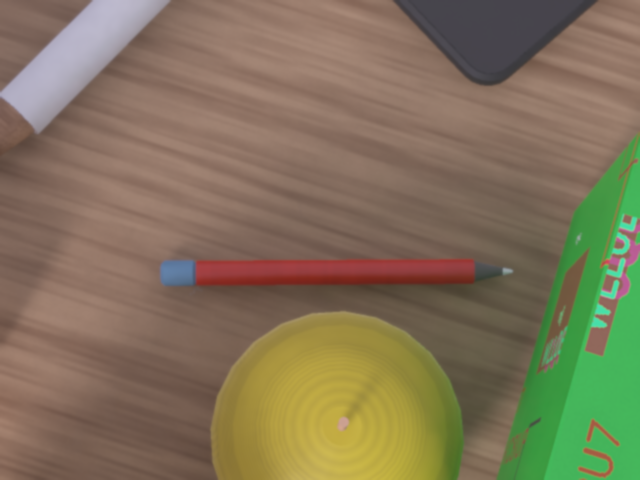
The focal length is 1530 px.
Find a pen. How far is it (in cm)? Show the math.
Pixel: (327, 272)
Opposite edges: (161, 273), (512, 271)
Size in pixels = √((512 − 161)² + (273 − 271)²) = 351 px
Real size ≈ 10.7 cm
Depth = focal length × real size ÷ size in pixels = 1530 × 10.7 ÷ 351 = 46.6 cm
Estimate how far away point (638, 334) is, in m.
0.376
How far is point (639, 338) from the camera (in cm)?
37.5
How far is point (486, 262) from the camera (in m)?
0.475
